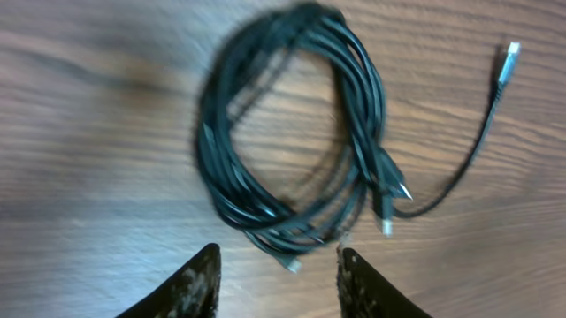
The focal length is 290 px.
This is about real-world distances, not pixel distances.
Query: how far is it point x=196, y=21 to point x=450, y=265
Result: 11.4 inches
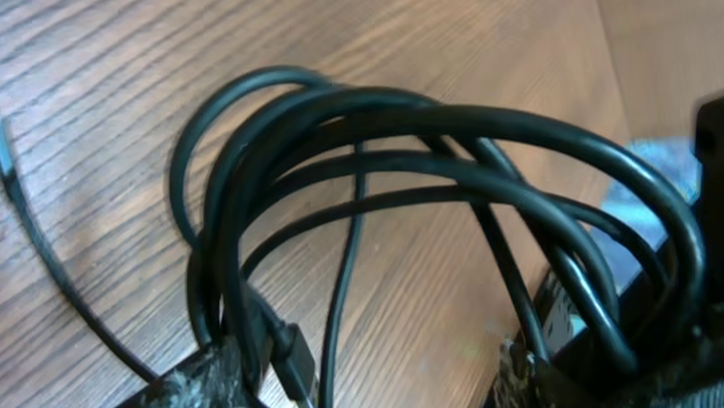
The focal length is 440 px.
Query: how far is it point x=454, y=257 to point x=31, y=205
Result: 12.7 inches
